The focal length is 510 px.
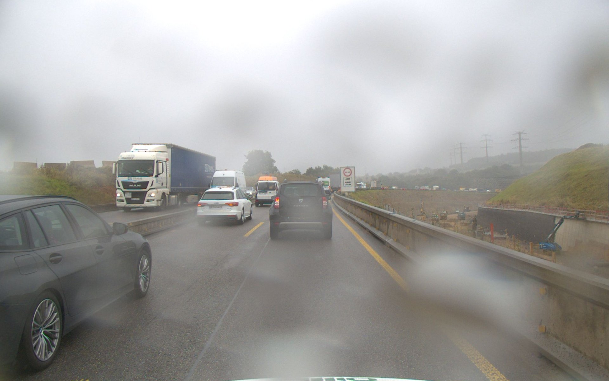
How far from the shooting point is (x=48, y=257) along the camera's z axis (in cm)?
457

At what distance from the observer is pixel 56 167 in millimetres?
52292

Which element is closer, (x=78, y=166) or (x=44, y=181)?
(x=44, y=181)

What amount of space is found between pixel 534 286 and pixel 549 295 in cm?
34

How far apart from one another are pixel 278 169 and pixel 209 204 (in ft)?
20.2

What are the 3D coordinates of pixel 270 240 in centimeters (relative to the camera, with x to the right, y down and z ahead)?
(-106, 138, 1397)

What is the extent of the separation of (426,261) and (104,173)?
56.1 m

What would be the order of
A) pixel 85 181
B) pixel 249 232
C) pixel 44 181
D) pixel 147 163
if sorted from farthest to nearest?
pixel 85 181, pixel 44 181, pixel 147 163, pixel 249 232

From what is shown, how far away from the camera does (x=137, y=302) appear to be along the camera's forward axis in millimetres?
6857

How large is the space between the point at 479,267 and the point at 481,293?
32cm

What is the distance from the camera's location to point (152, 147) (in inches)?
1297

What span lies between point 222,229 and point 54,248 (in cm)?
1438

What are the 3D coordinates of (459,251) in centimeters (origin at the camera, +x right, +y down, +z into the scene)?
(216, 88, 736)

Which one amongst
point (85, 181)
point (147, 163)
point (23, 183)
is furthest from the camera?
point (85, 181)

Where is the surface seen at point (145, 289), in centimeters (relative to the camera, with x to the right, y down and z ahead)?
(-229, 136, 715)

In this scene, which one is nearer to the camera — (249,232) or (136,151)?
(249,232)

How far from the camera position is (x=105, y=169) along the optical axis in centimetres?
5950

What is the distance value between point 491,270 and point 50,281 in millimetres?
4750

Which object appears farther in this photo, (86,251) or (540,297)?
(86,251)

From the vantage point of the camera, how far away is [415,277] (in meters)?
8.94

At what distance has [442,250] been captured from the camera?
26.9 feet

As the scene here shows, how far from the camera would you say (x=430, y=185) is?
899 centimetres

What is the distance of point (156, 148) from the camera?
32.7 m
